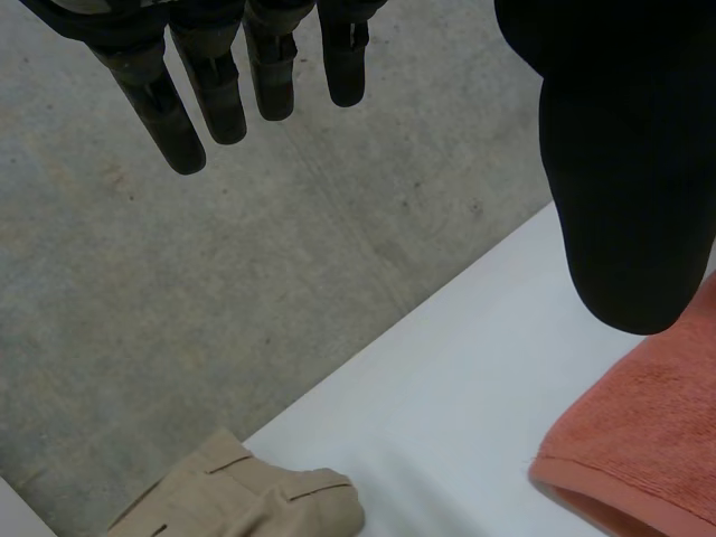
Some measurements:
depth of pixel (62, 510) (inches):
23
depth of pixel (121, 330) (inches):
23
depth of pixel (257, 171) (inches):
26
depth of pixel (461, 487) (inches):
13
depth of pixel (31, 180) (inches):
22
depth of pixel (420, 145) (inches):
29
